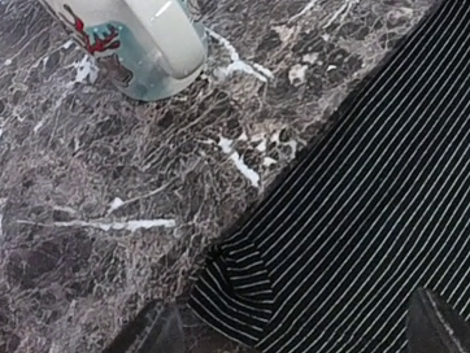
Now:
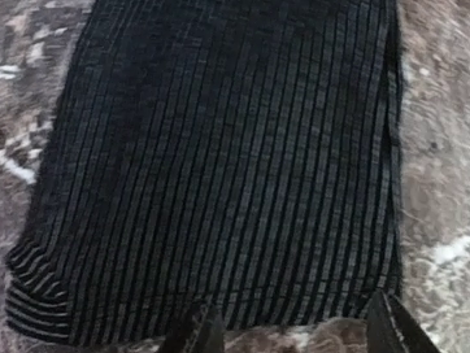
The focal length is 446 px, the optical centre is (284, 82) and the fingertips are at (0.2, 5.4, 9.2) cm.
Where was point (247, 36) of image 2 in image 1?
out of view
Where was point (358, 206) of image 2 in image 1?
out of view
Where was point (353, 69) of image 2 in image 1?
out of view
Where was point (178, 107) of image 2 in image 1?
[430, 194]
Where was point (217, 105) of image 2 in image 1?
[459, 208]
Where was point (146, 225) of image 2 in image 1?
[371, 276]
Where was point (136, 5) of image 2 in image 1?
[420, 90]
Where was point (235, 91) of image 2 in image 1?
out of view
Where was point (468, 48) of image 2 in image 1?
out of view
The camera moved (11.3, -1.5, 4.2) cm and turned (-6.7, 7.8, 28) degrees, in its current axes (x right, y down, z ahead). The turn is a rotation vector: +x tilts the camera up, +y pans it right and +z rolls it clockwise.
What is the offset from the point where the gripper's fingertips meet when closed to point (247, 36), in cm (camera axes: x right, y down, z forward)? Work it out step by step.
In image 1: out of view, so can't triangulate
Depth ≈ 21.3 cm
Right of the camera = (x − centre x) × depth ÷ focal length = (247 − 284) × 21.3 ÷ 446 = -1.8 cm
Down from the camera = (y − centre y) × depth ÷ focal length = (36 − 82) × 21.3 ÷ 446 = -2.2 cm
From the fingertips = (right, down, depth) − fingertips = (-1.8, -2.2, 21.3) − (0.2, 5.4, 9.2) = (-2.0, -7.6, 12.1) cm
Would the fingertips close on that exact spot? no
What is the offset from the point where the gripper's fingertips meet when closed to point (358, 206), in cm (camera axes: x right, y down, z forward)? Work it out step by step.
In image 1: out of view, so can't triangulate
Depth ≈ 17.7 cm
Right of the camera ≈ 3.1 cm
Down from the camera ≈ 5.1 cm
From the fingertips = (right, down, depth) − fingertips = (3.1, 5.1, 17.7) − (0.2, 5.4, 9.2) = (2.9, -0.3, 8.5) cm
Would the fingertips close on that exact spot? no
